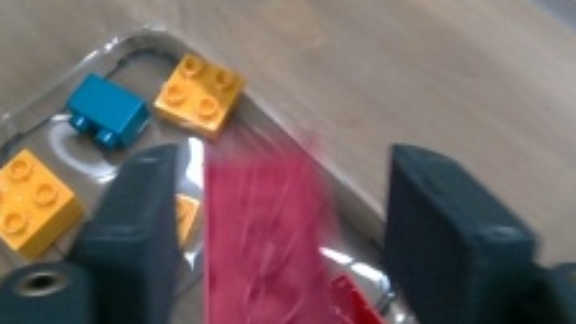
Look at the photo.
- If the camera pans right, does the yellow brick at 24,202 leave the frame earlier or later than whatever is at the centre right now?
- earlier
- After a quarter turn to the left, which edge would the yellow brick at 24,202 be closer to, the bottom or top?
- bottom
